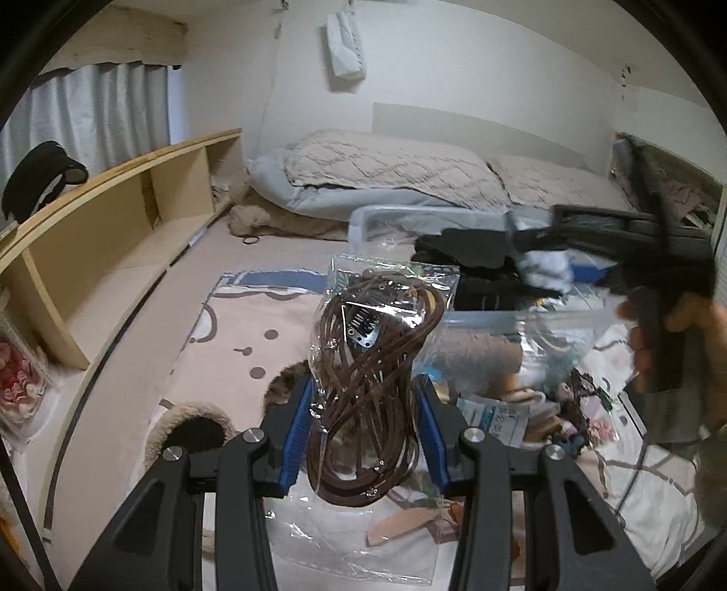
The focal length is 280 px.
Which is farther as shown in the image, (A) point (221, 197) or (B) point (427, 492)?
(A) point (221, 197)

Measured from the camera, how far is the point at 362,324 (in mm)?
121

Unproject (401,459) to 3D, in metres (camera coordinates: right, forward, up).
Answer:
(0.017, 0.107, -0.063)

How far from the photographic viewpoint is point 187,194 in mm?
768

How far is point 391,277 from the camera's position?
0.132 meters

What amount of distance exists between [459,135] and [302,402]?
1272 millimetres

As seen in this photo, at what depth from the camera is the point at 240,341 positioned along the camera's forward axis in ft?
1.427

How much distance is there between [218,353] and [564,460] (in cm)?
45.3

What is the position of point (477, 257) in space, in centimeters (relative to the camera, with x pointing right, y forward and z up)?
(16.4, 36.3, 7.6)

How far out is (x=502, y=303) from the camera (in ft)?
1.244

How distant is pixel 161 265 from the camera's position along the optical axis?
57.7 cm

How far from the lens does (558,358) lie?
328mm

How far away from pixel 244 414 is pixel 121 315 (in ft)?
1.245

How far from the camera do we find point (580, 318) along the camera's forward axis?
0.228 metres

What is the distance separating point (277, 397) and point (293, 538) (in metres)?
0.177

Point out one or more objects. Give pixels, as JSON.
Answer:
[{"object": "clear plastic bin", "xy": [386, 218]}]

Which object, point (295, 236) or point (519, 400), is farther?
point (295, 236)

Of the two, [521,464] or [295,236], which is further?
[295,236]
